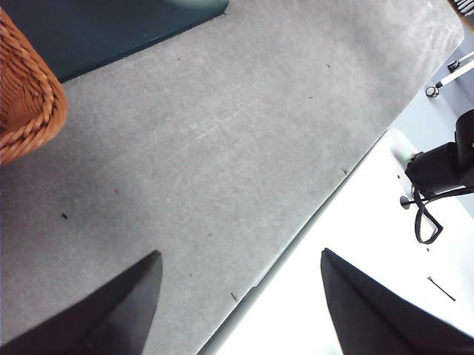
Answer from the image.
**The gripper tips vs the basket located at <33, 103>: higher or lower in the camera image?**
lower

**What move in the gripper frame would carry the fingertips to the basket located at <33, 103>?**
14.1 centimeters to the left, 3.9 centimeters up, 12.6 centimeters forward

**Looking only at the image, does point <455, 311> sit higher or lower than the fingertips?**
lower

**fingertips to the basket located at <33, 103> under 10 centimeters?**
nope

